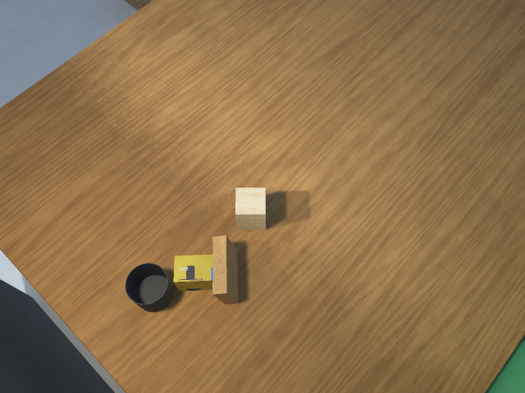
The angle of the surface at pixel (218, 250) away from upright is 79°.
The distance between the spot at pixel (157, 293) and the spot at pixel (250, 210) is 9 in.
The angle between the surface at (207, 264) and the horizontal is 0°.
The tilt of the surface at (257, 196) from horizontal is 0°.
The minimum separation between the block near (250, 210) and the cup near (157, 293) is 6 in.
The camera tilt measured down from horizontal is 64°.
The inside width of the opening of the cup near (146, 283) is 3 in.
